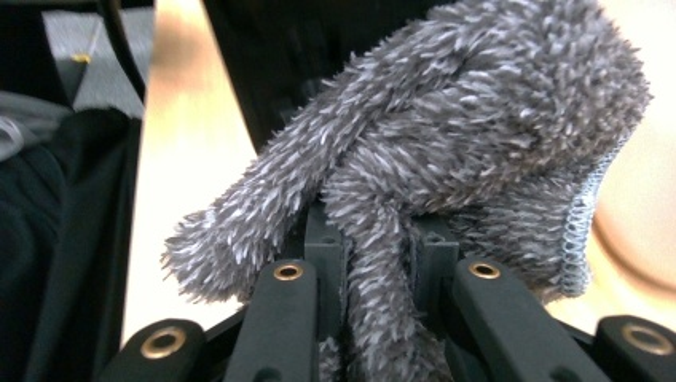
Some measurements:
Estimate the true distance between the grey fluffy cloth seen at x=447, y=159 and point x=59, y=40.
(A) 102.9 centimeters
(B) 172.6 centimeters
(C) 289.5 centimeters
(B)
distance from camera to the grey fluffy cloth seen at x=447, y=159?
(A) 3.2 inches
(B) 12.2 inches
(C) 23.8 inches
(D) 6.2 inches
(A)
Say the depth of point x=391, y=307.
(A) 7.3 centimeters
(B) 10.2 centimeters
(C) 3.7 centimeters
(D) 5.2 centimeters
(A)
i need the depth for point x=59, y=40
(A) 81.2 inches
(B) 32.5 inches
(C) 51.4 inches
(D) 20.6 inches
(C)
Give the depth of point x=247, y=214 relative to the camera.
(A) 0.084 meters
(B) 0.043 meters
(A)
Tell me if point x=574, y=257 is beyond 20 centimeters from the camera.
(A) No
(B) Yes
(A)
